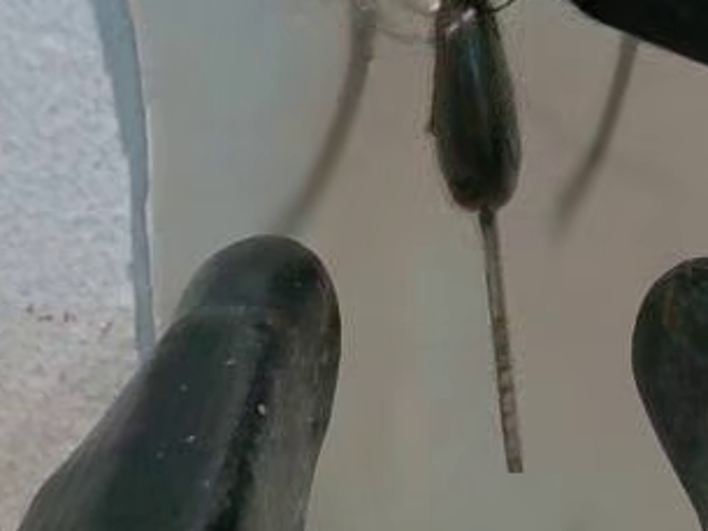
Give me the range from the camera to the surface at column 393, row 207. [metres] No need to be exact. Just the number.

0.19

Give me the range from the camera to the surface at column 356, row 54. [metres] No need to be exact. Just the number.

0.18

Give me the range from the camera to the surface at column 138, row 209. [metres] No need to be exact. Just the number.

0.18

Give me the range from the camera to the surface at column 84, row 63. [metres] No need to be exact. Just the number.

0.17

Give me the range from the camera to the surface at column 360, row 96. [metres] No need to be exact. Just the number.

0.18

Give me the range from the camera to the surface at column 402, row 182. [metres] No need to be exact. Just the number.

0.19

